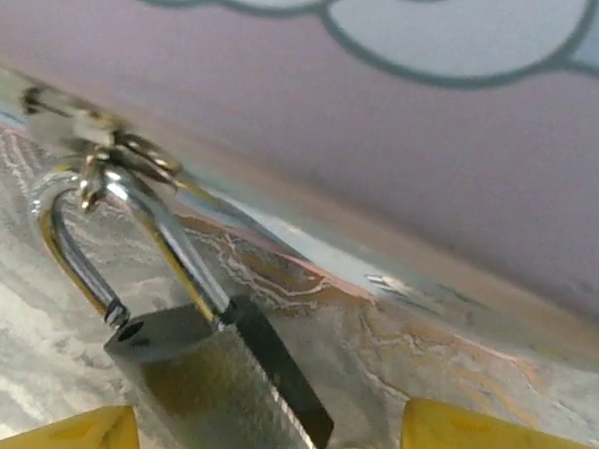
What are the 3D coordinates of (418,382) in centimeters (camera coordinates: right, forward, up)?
(2.4, 10.5, -3.2)

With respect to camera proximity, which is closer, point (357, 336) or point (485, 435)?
point (485, 435)

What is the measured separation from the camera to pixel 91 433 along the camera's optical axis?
0.249 feet

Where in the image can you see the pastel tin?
[369, 115]

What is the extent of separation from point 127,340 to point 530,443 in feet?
0.227

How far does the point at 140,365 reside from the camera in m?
0.085

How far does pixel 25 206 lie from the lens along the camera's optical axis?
109mm

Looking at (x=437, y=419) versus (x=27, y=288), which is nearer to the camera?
(x=437, y=419)

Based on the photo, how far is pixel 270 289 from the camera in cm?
10.8

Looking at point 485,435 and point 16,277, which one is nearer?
point 485,435

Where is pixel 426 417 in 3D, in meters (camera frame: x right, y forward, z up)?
(0.020, 0.083, -0.031)

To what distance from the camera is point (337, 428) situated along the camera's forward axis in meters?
0.103

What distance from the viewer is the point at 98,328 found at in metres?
0.105

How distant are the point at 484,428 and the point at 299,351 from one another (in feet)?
0.127

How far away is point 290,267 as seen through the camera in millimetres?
108

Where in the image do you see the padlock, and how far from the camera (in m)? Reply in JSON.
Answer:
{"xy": [204, 379], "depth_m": 0.084}

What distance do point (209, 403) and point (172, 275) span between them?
32 millimetres

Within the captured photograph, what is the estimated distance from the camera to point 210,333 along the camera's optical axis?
8.4 cm

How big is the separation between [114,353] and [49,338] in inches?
0.89
